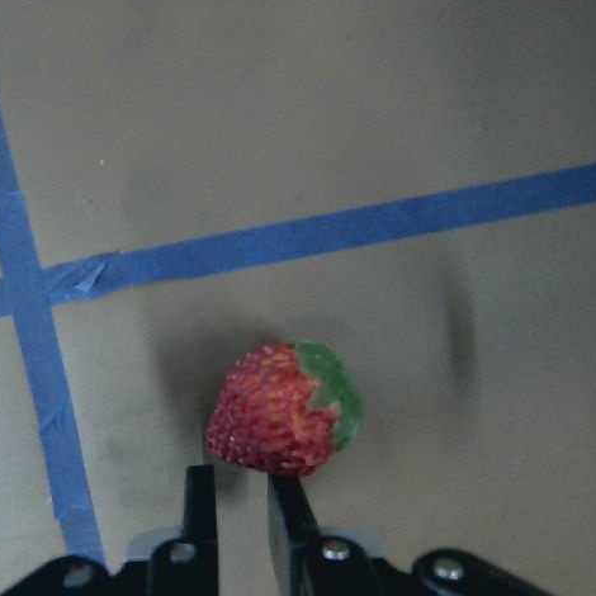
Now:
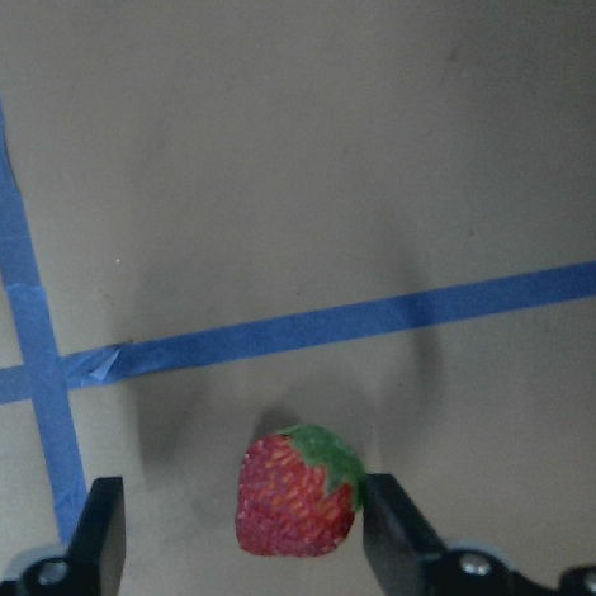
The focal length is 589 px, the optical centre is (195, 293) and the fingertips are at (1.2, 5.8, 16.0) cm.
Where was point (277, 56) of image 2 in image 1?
out of view
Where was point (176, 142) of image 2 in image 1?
[163, 30]
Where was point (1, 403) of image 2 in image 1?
out of view
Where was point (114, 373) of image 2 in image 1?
[101, 286]
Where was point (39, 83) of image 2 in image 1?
out of view
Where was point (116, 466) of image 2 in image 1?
[104, 386]
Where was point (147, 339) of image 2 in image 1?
[136, 248]
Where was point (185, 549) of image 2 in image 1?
[181, 477]
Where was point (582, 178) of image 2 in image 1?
out of view
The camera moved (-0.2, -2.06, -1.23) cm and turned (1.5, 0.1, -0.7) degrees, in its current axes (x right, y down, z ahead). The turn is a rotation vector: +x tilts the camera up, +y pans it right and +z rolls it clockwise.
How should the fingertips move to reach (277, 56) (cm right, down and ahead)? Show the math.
Same point in image 1: out of view, so can't triangulate
Depth ≈ 15.6 cm
Right of the camera = (x - centre x) · depth / focal length = (277 - 195) · 15.6 / 589 = 2.2 cm
Down from the camera = (y - centre y) · depth / focal length = (56 - 293) · 15.6 / 589 = -6.3 cm
From the fingertips = (right, down, depth) - fingertips = (2.2, -6.3, 15.6) - (1.2, 5.8, 16.0) = (1.0, -12.1, -0.4) cm
Would closing now pinch that exact spot? no
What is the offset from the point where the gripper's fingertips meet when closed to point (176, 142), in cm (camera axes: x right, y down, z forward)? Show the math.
Same point in image 1: (163, 30)
Lens distortion: small
Corrected for the turn = (163, 30) rotated by (-1.5, -0.1, 0.7) degrees = (165, 48)
Disparity in y = 48 - 142 = -94 px
Pixels from centre = 48 - 293 = -245 px
Depth = (focal length · move down - pixels from centre · move ahead) / disparity = (589 · (-2.06) - (-245) · (-1.23)) / (-94) = (-1213.34 - 301.35) / (-94) = -1514.69 / (-94) = 16.1 cm
Right of the camera = (x - centre x) · depth / focal length = (176 - 195) · 16.1 / 589 = -0.5 cm
Down from the camera = (y - centre y) · depth / focal length = (142 - 293) · 16.1 / 589 = -4.1 cm
From the fingertips = (right, down, depth) - fingertips = (-0.5, -4.1, 16.1) - (1.2, 5.8, 16.0) = (-1.7, -9.9, 0.1) cm
Would closing now pinch that exact spot? no
